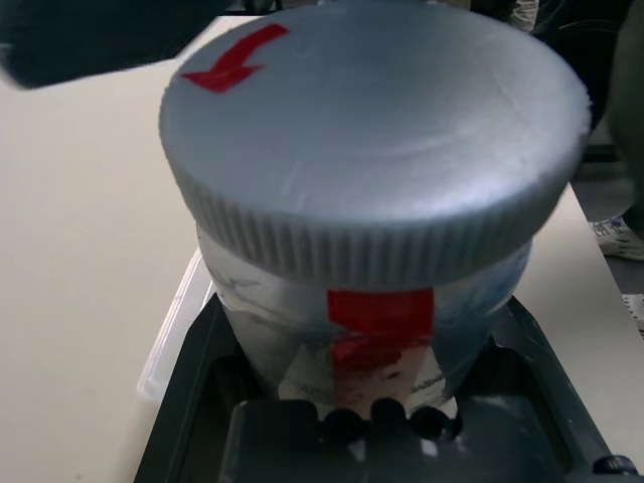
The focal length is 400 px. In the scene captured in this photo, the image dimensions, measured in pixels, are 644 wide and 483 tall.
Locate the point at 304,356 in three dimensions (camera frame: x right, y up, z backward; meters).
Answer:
(-0.003, -0.020, -0.070)

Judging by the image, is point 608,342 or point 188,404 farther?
point 608,342

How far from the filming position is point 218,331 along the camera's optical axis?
8.9 cm

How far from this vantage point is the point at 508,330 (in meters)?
0.084

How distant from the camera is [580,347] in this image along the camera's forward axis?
21.8 centimetres

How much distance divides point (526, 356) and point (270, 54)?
75 mm

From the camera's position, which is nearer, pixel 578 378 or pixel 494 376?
pixel 494 376

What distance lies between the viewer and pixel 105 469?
0.172 metres

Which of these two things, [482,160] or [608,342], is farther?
[608,342]

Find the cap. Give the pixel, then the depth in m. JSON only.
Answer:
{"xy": [372, 151], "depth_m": 0.052}

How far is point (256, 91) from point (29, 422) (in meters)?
0.210

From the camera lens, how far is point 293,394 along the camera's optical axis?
82 mm

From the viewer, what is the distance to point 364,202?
47mm

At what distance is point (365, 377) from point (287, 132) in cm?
4.5

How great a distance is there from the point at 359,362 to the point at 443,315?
1.7 centimetres

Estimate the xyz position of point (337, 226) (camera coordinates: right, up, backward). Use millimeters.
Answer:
(2, 2, -47)

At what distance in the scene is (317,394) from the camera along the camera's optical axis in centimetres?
7.8

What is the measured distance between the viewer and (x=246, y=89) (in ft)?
0.198
